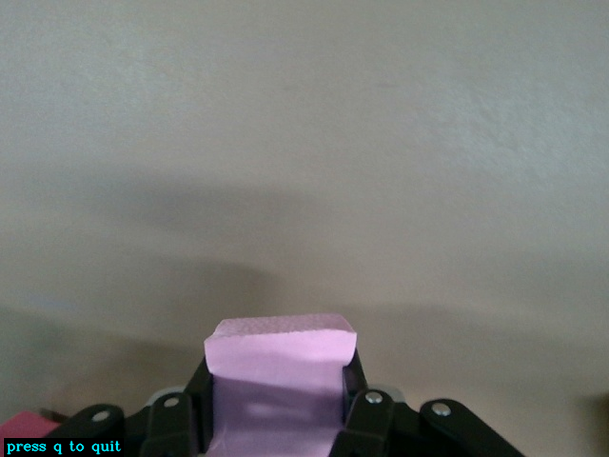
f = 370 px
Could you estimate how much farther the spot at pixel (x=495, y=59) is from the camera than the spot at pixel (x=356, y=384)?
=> 0.115 m behind.
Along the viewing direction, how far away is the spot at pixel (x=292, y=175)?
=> 0.269 m, roughly.
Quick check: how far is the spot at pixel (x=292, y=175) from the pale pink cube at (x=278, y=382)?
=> That's roughly 0.166 m.
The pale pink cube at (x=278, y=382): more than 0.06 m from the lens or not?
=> Yes
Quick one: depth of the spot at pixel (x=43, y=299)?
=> 0.311 m.
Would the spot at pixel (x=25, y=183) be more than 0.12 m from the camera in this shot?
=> Yes
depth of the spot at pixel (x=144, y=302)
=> That's 0.300 m.
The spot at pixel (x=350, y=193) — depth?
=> It's 0.267 m away.
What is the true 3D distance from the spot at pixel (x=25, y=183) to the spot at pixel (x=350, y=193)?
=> approx 0.260 m
